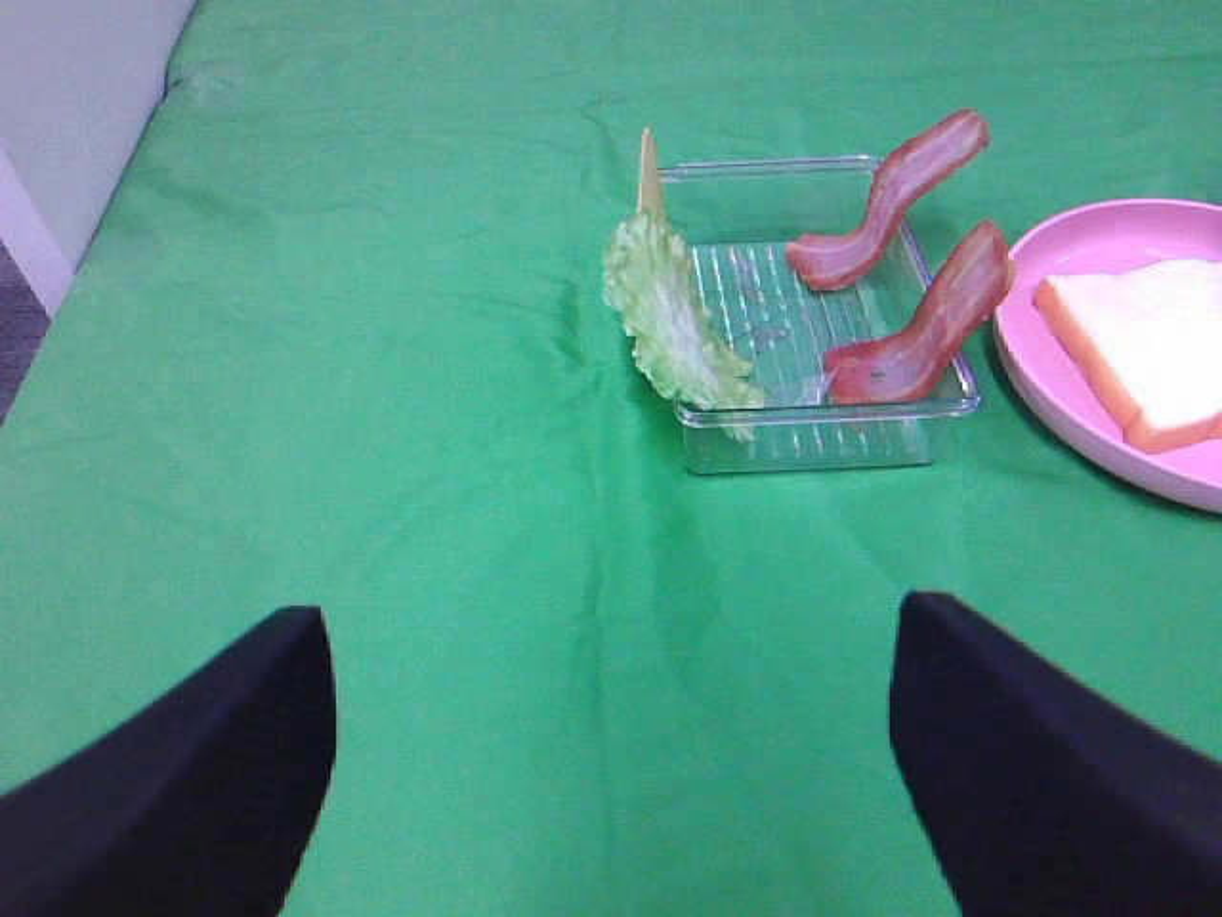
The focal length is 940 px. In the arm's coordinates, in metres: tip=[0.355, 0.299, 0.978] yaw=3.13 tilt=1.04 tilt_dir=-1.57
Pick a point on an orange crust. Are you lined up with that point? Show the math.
Orange crust: pixel (1104, 383)
Where the gripper would land if lowered straight down: below the picture
Gap right in the picture ~ 0.246 m
Gap up in the picture ~ 0.254 m
Picture right, in the arm's axes = (cos(yaw), sin(yaw)) = (cos(3.13), sin(3.13)) = (-1.000, 0.012)
Picture up, in the arm's axes = (-sin(yaw), cos(yaw)) = (-0.012, -1.000)
Move = gap right * picture right + gap up * picture up = 0.246 * (-1.000, 0.012) + 0.254 * (-0.012, -1.000) = (-0.249, -0.251) m
Goal = tip + move = (0.355, 0.299) + (-0.249, -0.251) = (0.106, 0.048) m
Length of the move = sqrt((-0.249)**2 + (-0.251)**2) = 0.354 m
Lined up (within 0.02 m)? 0.354 >= 0.02, so no
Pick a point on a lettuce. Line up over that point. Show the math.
Lettuce: pixel (680, 354)
Where the gripper would land if lowered straight down: below the picture
Gap right in the picture ~ 0.035 m
Gap up in the picture ~ 0.237 m
Picture right, in the arm's axes = (cos(yaw), sin(yaw)) = (cos(3.13), sin(3.13)) = (-1.000, 0.012)
Picture up, in the arm's axes = (-sin(yaw), cos(yaw)) = (-0.012, -1.000)
Move = gap right * picture right + gap up * picture up = 0.035 * (-1.000, 0.012) + 0.237 * (-0.012, -1.000) = (-0.038, -0.237) m
Goal = tip + move = (0.355, 0.299) + (-0.038, -0.237) = (0.317, 0.062) m
Length of the move = sqrt((-0.038)**2 + (-0.237)**2) = 0.240 m
Already lined up (within 0.02 m)? 0.240 >= 0.02, so no
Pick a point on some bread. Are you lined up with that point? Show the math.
Bread: pixel (1138, 329)
Where the gripper would land if lowered straight down: below the picture
Gap right in the picture ~ 0.267 m
Gap up in the picture ~ 0.278 m
Picture right, in the arm's axes = (cos(yaw), sin(yaw)) = (cos(3.13), sin(3.13)) = (-1.000, 0.012)
Picture up, in the arm's axes = (-sin(yaw), cos(yaw)) = (-0.012, -1.000)
Move = gap right * picture right + gap up * picture up = 0.267 * (-1.000, 0.012) + 0.278 * (-0.012, -1.000) = (-0.270, -0.275) m
Goal = tip + move = (0.355, 0.299) + (-0.270, -0.275) = (0.085, 0.024) m
Length of the move = sqrt((-0.270)**2 + (-0.275)**2) = 0.385 m
Lined up (within 0.02 m)? 0.385 >= 0.02, so no
